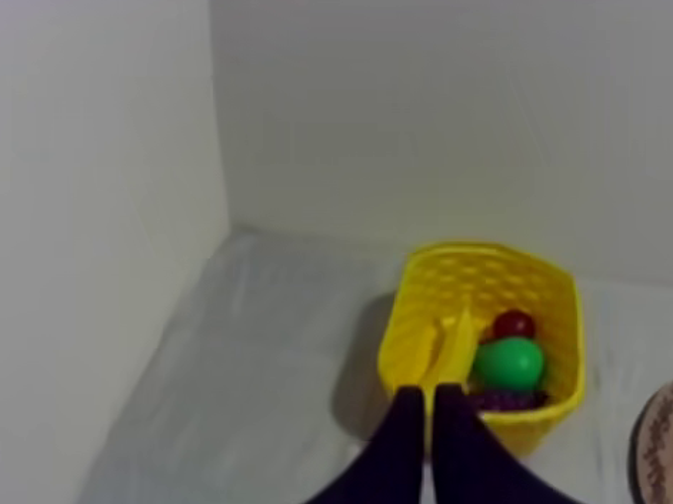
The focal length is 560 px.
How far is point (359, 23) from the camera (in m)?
0.619
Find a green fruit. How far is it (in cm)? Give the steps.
Position in the image: (507, 364)
Endpoints: (508, 337), (508, 389)
Size in pixels = 389 - 337 = 52 px
Physical size ≈ 5.6 cm
Depth = focal length · physical size / size in pixels = 560 · 5.6 / 52 = 60.3 cm
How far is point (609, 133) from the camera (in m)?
0.652
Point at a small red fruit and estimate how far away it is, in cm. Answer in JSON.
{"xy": [513, 326], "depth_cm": 63.2}
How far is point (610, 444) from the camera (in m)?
0.555
